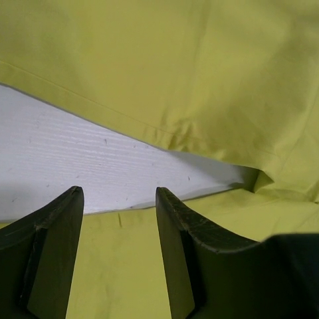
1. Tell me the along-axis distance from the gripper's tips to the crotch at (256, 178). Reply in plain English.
The crotch at (256, 178): 112 millimeters.
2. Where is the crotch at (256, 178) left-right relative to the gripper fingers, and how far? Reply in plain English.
Around 169 millimeters to the right.
